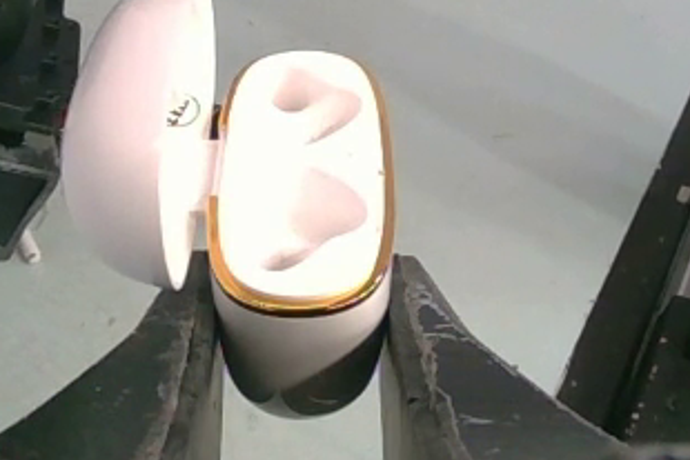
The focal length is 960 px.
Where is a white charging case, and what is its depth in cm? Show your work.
Location: (279, 181)
Edges: (97, 34), (387, 310)
Size in pixels = √((387 − 97)² + (310 − 34)²) = 400 px
Actual size ≈ 4.9 cm
Depth = focal length × actual size / size in pixels = 960 × 4.9 / 400 = 11.8 cm
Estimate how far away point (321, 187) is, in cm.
11.8
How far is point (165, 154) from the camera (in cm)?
11.1
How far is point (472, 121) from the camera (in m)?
0.52
